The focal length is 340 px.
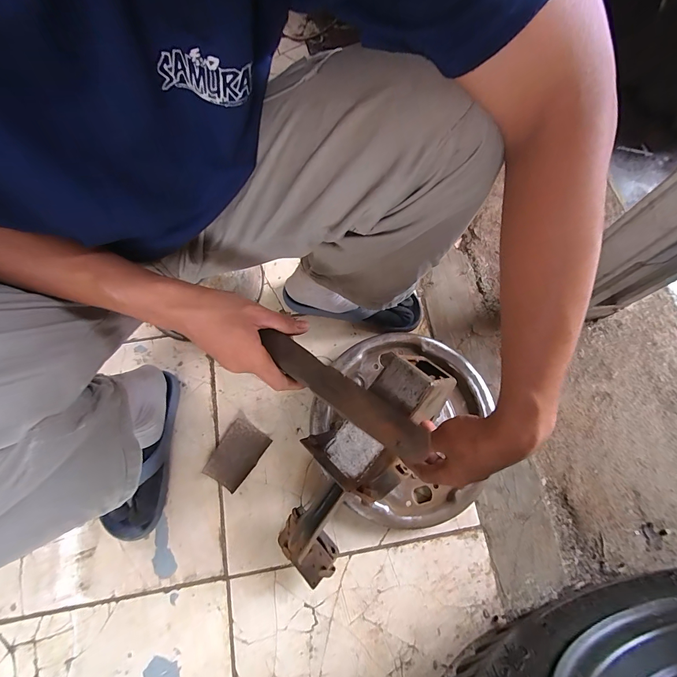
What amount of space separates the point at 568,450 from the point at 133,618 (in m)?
0.738

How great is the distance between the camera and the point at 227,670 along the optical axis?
0.481 m

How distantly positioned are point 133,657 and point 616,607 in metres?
0.655

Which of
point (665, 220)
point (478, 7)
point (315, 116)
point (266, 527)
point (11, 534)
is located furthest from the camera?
point (266, 527)

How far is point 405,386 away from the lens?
355mm

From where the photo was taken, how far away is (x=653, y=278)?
1.684 feet

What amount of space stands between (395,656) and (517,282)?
0.559m

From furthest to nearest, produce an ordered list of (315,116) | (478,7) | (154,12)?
(315,116) → (154,12) → (478,7)

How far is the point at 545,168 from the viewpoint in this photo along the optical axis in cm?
20.6

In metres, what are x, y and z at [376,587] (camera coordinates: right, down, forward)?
(0.058, 0.379, 0.518)

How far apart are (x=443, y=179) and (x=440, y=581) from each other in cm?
56.8

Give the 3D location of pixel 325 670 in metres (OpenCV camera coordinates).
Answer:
(-0.018, 0.472, 0.484)

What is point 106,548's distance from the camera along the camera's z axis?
529 mm

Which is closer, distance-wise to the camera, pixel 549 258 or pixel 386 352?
pixel 549 258

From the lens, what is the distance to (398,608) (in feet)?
1.674

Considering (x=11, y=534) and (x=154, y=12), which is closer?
(x=154, y=12)

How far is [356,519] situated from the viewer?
1.748 ft

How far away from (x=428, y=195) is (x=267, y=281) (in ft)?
1.557

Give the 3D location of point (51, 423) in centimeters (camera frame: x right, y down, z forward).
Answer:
(-26.2, 7.8, 31.1)

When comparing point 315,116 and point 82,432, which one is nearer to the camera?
point 315,116

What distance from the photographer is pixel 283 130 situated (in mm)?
268

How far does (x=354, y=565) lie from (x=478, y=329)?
1.505ft

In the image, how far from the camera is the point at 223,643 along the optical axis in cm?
49.3
